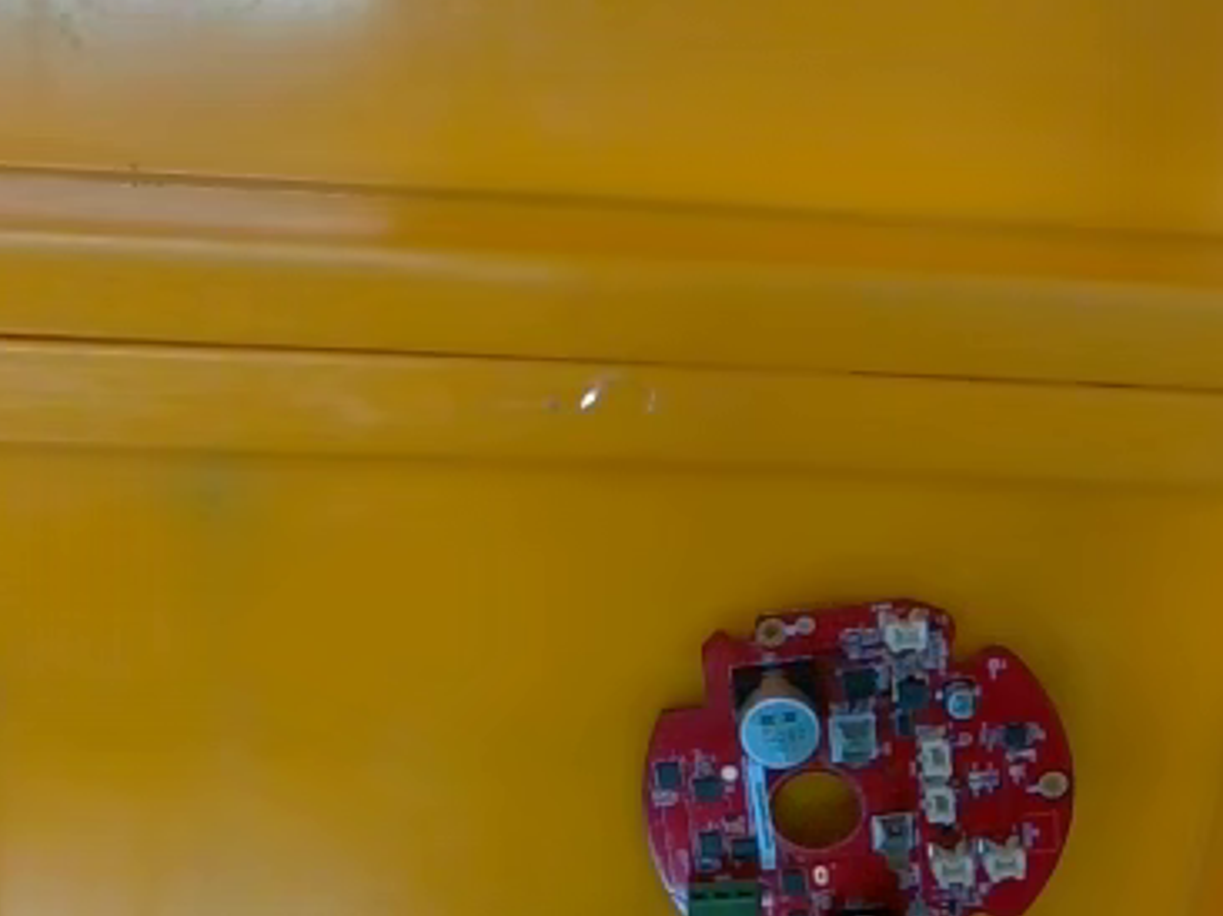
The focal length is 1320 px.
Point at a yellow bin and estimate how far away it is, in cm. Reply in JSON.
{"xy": [295, 259], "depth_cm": 18.5}
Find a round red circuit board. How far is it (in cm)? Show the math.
Location: (860, 800)
Endpoints: (690, 709), (1039, 893)
Size in the image = sqrt((1039 - 690)^2 + (893 - 709)^2) = 395 px
Real size ≈ 8.7 cm
Distance = focal length * real size / size in the image = 1320 * 8.7 / 395 = 29.1 cm
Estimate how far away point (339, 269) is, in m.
0.186
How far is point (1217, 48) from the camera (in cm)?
24.3
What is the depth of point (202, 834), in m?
0.287
